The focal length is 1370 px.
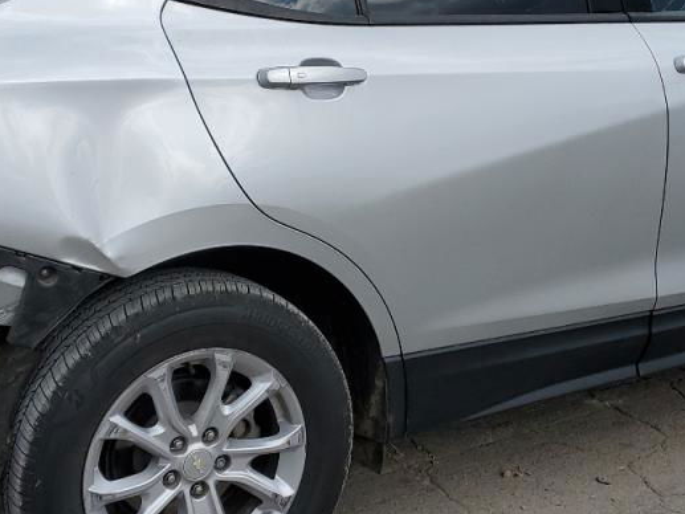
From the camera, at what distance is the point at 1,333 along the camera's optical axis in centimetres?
284

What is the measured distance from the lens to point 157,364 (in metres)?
2.86

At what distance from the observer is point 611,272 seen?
3.53 meters

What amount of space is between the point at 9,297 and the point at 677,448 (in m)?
2.13

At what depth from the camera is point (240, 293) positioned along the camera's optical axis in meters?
2.94

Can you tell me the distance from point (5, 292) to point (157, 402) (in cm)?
41

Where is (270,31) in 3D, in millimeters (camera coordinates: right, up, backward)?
(-159, 502, -3008)

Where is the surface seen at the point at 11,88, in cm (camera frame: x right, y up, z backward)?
(-66, 34, -270)

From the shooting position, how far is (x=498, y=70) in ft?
10.7

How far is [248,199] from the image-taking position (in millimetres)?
2906

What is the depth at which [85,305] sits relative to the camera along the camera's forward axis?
2847 millimetres

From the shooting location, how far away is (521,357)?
11.3ft

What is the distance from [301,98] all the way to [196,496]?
0.90 meters

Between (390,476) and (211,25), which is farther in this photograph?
(390,476)

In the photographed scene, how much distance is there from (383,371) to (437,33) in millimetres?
811

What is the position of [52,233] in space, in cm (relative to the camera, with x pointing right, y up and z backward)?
(-58, 5, -271)

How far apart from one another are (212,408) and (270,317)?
234 millimetres

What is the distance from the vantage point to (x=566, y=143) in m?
3.33

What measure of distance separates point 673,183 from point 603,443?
89cm

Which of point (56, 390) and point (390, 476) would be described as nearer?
point (56, 390)
